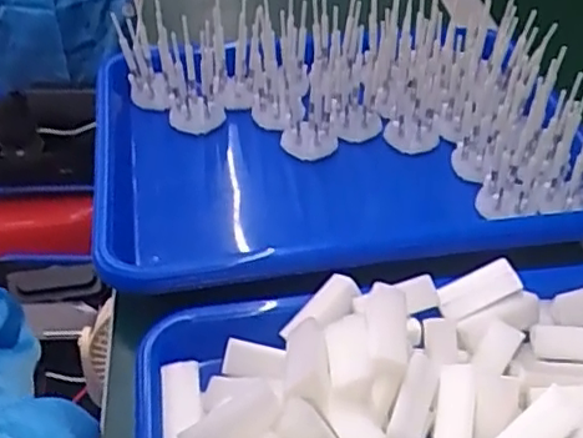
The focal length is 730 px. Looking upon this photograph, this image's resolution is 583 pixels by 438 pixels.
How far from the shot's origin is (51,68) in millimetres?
1136

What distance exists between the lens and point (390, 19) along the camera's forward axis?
494 mm

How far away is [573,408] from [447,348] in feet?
0.220

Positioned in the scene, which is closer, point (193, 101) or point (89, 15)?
point (193, 101)

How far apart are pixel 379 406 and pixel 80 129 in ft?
2.493

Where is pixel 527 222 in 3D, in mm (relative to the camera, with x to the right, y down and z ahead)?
(139, 2, 420)

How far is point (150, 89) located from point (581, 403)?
358mm

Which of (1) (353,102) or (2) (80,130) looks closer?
(1) (353,102)

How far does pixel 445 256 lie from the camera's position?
0.410 meters

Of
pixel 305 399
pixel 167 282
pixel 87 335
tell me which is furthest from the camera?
pixel 87 335

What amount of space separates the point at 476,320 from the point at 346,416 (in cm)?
9.6

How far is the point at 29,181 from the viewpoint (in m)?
0.962

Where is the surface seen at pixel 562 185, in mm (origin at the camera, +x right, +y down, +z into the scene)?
(180, -22, 473)

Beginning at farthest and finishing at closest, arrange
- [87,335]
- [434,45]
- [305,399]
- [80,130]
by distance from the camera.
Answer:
[80,130]
[87,335]
[434,45]
[305,399]

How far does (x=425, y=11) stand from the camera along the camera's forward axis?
1.703 feet

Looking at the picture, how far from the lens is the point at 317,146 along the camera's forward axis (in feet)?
1.625

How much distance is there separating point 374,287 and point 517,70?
243mm

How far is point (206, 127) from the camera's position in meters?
0.508

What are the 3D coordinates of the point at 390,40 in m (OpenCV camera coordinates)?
(0.069, -0.123, 0.504)

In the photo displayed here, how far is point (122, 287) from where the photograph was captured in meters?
0.396

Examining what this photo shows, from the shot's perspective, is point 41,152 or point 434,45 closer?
point 434,45

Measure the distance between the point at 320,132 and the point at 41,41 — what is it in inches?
30.75

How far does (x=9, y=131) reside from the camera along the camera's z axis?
1028mm
